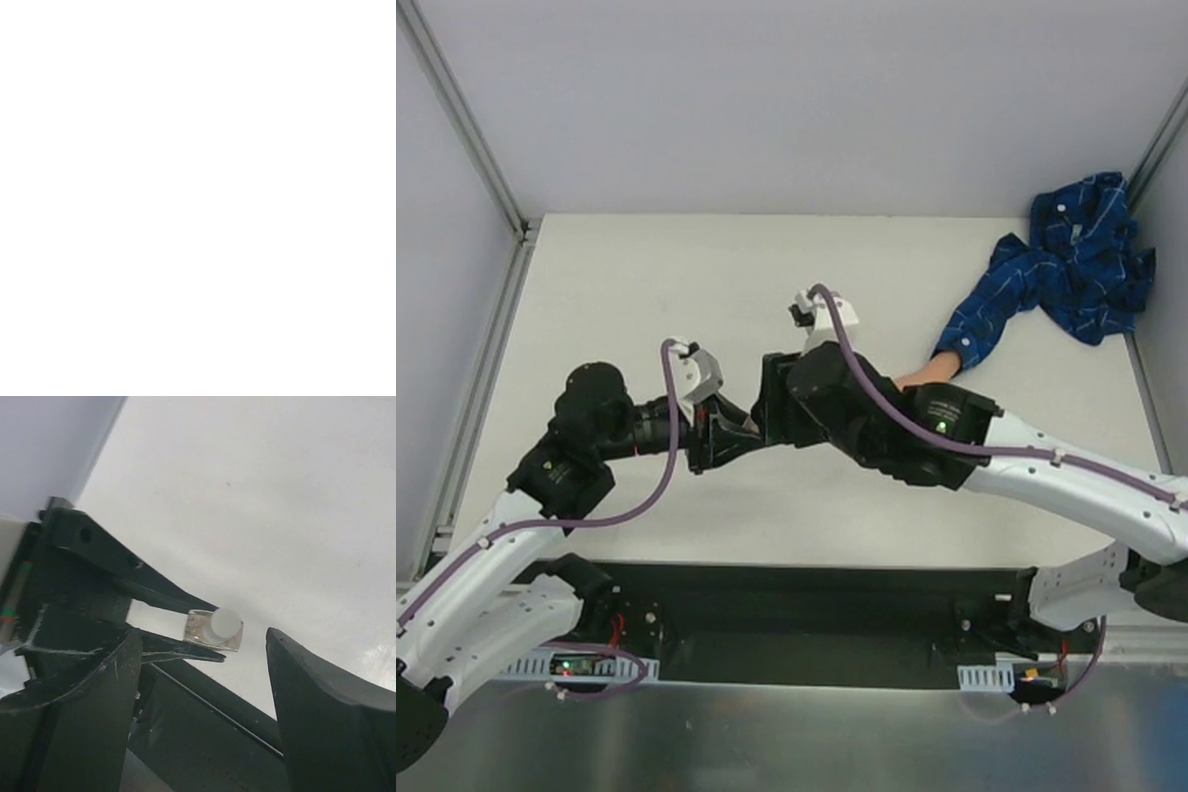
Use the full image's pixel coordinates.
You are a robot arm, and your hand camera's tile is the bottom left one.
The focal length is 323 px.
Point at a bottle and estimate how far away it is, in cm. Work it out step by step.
Position in the image: (213, 628)
Edges: (210, 649), (217, 610)
Apparent size = √((217 − 210)² + (649 − 610)²) = 40 px
Physical size ≈ 2.5 cm
Depth = focal length × physical size / apparent size = 323 × 2.5 / 40 = 20.2 cm
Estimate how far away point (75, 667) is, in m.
0.098
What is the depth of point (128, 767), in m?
0.496
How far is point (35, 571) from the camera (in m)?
0.151
